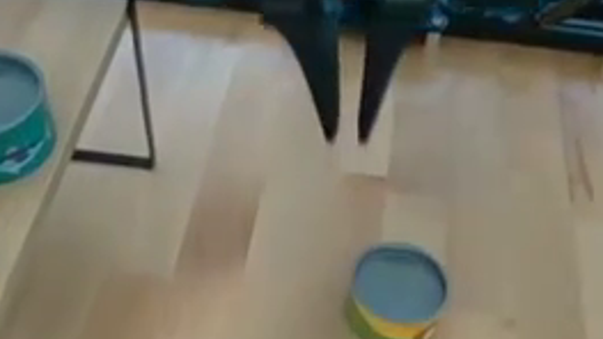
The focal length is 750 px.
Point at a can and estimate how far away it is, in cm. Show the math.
Position in the image: (397, 292)
Opposite edges: (349, 289), (444, 304)
Span in pixels = sqrt((444 - 349)^2 + (304 - 289)^2) = 96 px
Real span ≈ 6.1 cm
Depth = focal length * real span / span in pixels = 750 * 6.1 / 96 = 47.7 cm
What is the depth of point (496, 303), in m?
0.511
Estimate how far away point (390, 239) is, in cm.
54.3
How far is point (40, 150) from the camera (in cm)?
37.1
